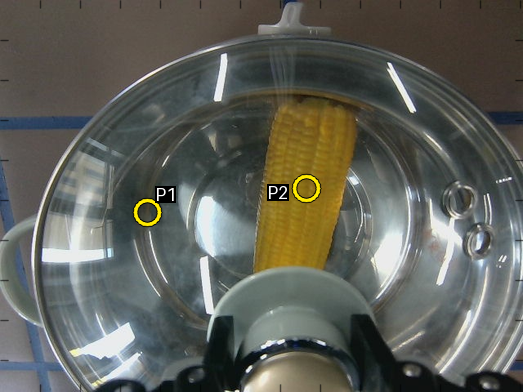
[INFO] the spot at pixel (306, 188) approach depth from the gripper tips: 60 millimeters
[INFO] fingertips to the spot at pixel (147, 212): 123 millimeters
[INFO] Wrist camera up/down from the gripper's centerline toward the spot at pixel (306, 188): up
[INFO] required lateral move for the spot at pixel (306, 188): right
